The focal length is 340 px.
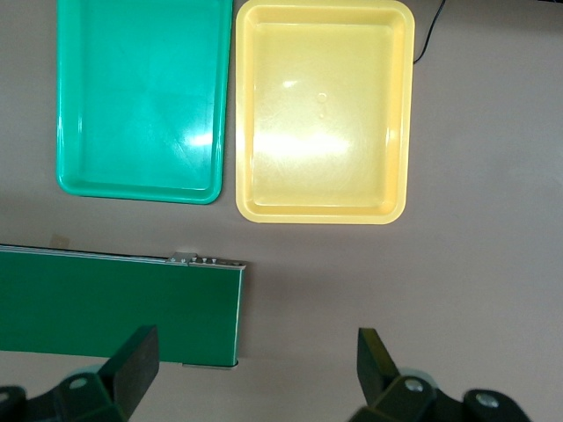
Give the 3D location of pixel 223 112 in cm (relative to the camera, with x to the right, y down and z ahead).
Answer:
(-9.2, -15.4, 52.5)

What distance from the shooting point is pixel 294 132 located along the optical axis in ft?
1.781

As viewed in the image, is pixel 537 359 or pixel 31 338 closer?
pixel 31 338

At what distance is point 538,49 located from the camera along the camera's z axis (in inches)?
21.25

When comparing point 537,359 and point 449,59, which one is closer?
point 449,59

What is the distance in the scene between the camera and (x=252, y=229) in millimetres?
558

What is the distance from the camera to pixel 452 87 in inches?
21.37

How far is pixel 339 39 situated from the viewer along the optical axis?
52.9 centimetres

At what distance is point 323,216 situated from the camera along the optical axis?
21.07 inches

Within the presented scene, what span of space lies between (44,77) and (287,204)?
429 mm

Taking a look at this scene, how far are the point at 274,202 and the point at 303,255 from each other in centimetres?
9.9

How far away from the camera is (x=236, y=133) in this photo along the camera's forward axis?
1.704ft

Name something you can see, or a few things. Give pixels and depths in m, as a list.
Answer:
- yellow tray (321, 110): 0.540 m

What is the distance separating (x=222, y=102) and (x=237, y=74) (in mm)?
48

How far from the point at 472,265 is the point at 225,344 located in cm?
42.6

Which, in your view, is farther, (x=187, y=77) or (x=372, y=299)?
(x=372, y=299)

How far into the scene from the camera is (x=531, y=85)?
54.5 centimetres

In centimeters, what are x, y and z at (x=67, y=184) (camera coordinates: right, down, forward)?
(-33.5, -4.4, 52.3)
